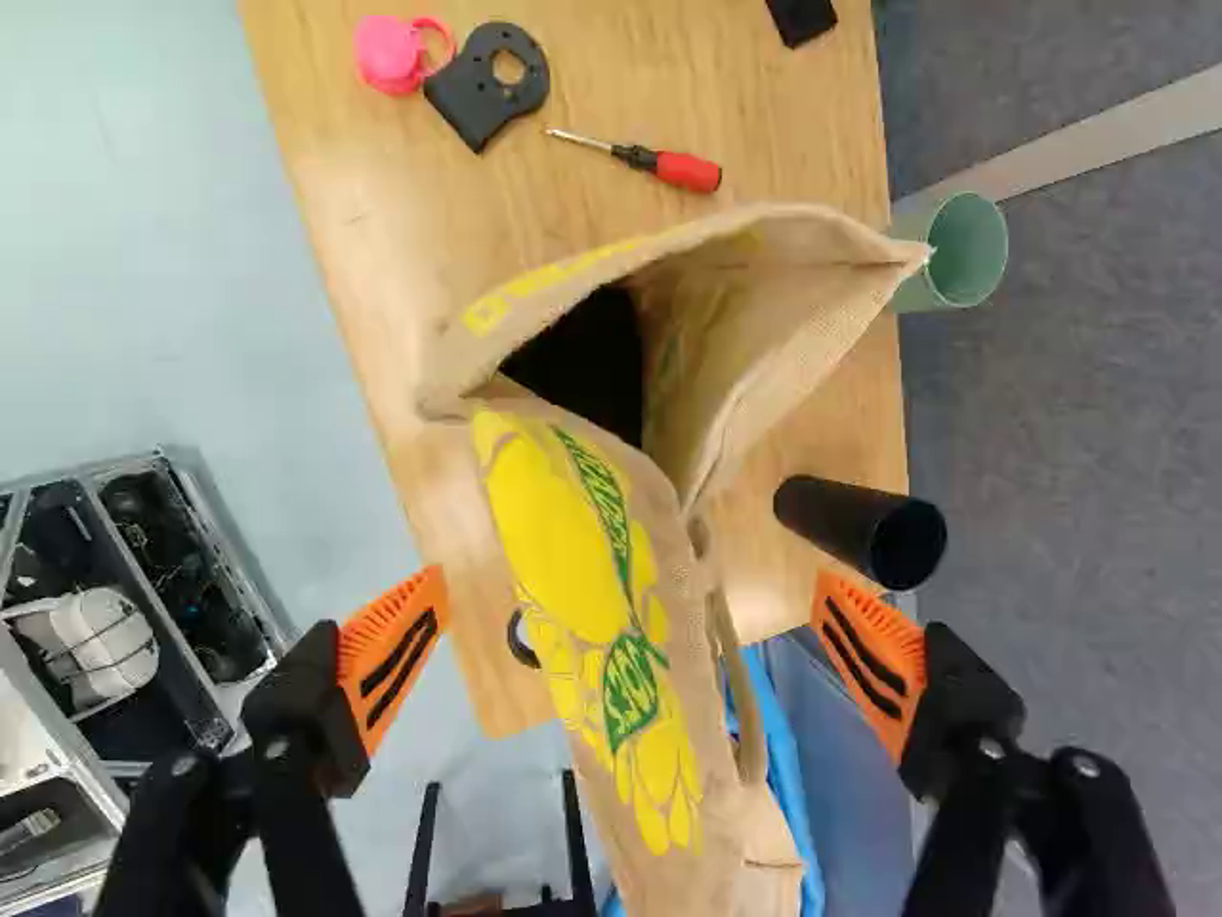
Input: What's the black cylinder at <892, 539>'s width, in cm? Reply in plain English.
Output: Probably around 7.4 cm.
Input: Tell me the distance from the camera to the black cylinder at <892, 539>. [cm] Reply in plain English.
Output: 46.5 cm from the camera.
